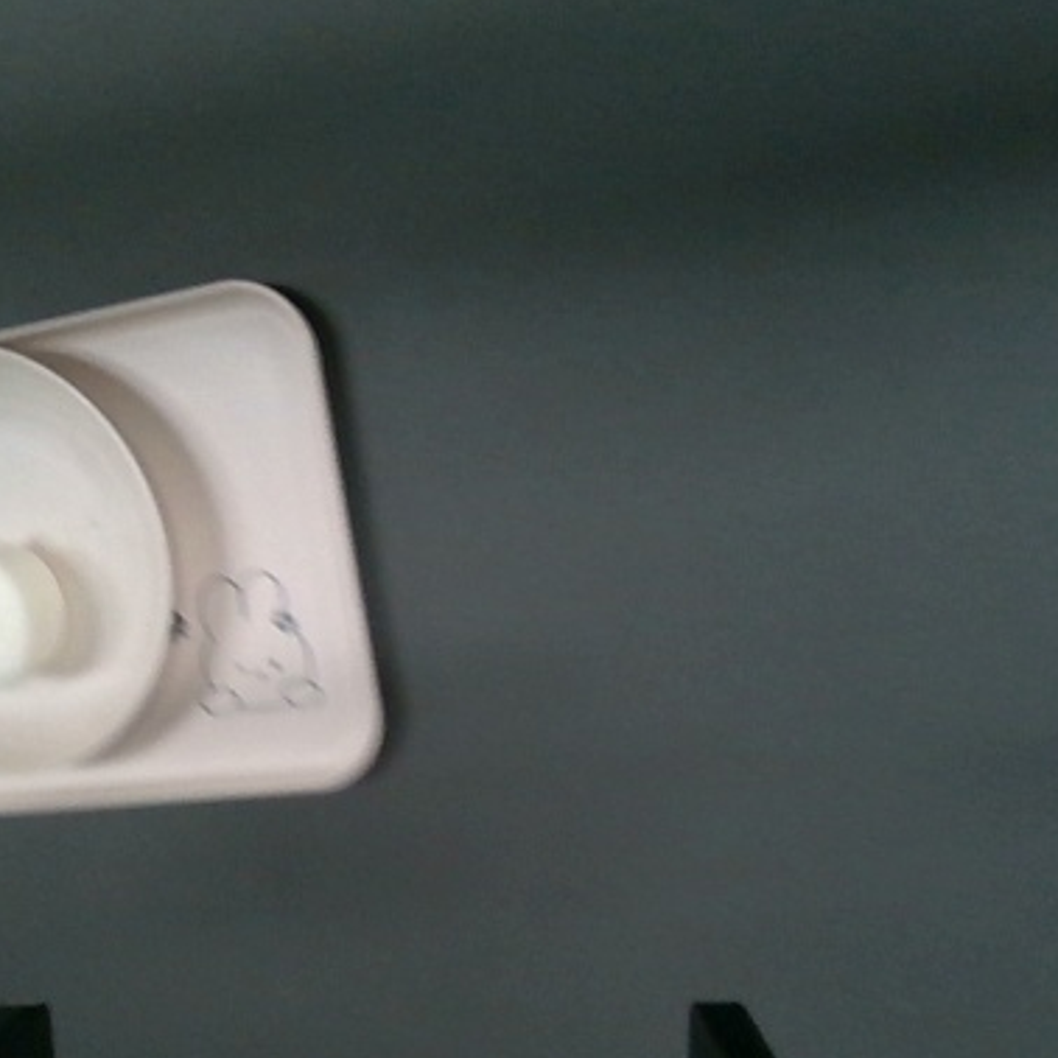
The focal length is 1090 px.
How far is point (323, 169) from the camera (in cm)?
43.0
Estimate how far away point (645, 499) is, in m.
0.428
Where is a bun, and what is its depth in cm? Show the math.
Location: (1, 614)
Opposite edges: (6, 549), (6, 687)
Span in the image = 687 − 549 = 138 px
Physical span ≈ 6.2 cm
Depth = focal length × physical span ÷ span in the image = 1090 × 6.2 ÷ 138 = 49.0 cm
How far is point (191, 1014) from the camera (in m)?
0.538
